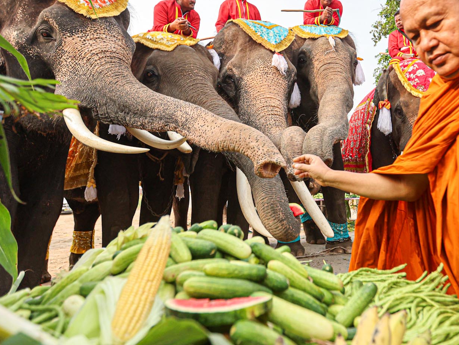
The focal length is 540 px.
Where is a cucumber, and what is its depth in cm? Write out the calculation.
Location: (221, 287)
Edge pixels: (183, 287), (270, 290)
Size in the image = √((270 − 183)² + (290 − 287)²) = 87 px
Actual size ≈ 14.3 cm
Distance from the camera = focal length × actual size ÷ size in the image = 540 × 14.3 ÷ 87 = 88.8 cm
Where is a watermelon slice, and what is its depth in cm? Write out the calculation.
Location: (218, 310)
Edge pixels: (166, 311), (270, 307)
Size in the image = √((270 − 166)² + (311 − 307)²) = 104 px
Actual size ≈ 16.4 cm
Distance from the camera = focal length × actual size ÷ size in the image = 540 × 16.4 ÷ 104 = 85.2 cm
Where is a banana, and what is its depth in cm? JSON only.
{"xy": [397, 335], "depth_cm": 93.8}
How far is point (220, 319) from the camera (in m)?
0.84
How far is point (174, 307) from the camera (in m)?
0.84
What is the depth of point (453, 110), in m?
1.34
